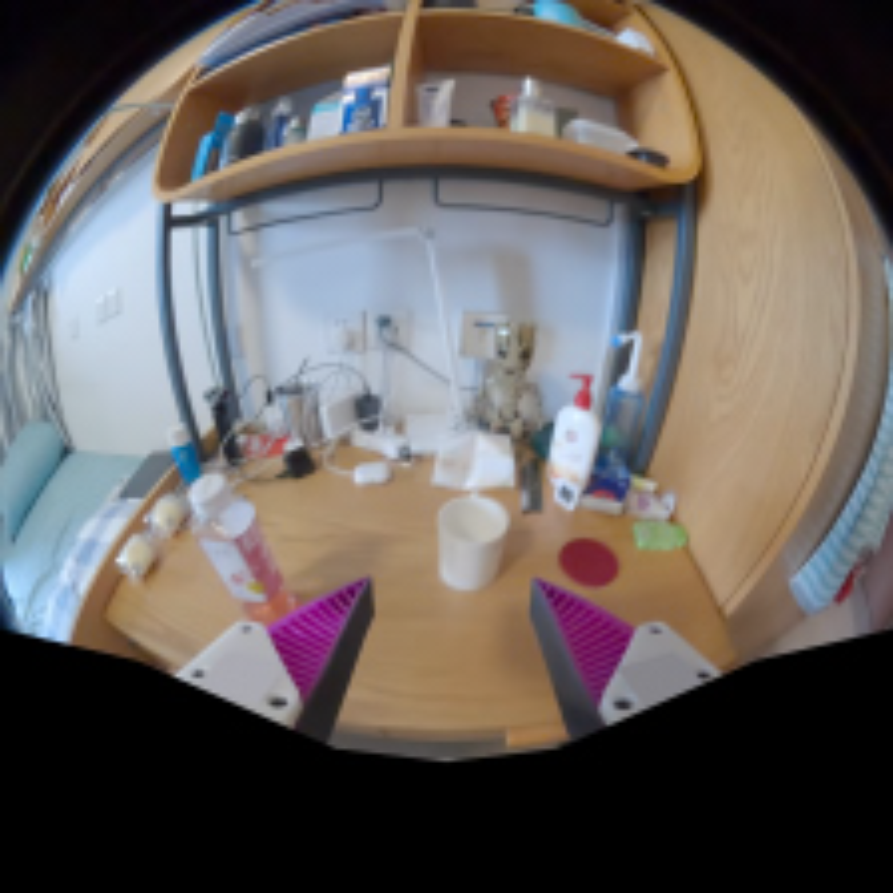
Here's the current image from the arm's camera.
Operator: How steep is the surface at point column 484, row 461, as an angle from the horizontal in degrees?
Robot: 67
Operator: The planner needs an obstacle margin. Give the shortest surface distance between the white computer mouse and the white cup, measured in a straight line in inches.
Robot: 7
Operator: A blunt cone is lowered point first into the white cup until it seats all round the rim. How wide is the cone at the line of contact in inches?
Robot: 3
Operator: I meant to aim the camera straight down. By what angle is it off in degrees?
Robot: 58
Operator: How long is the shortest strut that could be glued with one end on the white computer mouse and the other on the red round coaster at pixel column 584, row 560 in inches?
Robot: 11
